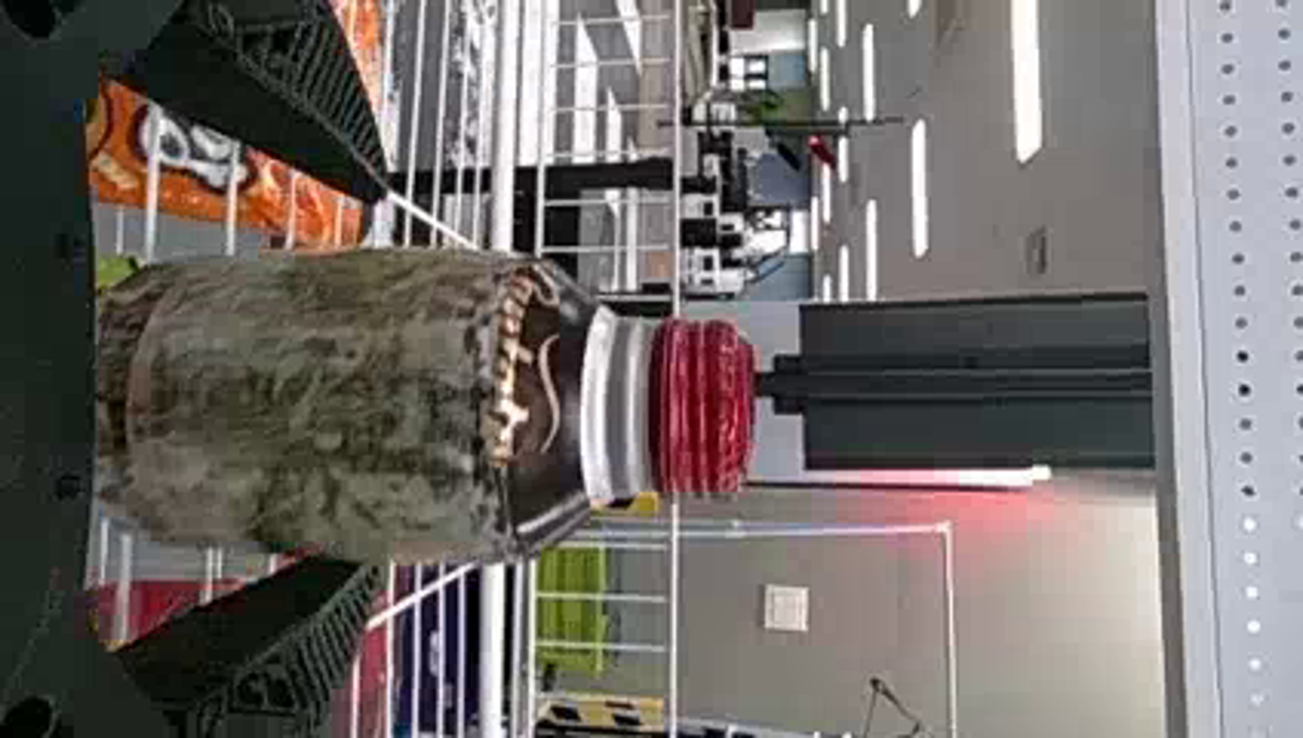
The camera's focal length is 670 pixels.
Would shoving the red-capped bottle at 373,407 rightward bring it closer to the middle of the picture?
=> yes
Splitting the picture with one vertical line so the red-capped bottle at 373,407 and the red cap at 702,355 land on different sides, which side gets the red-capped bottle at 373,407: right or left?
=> left
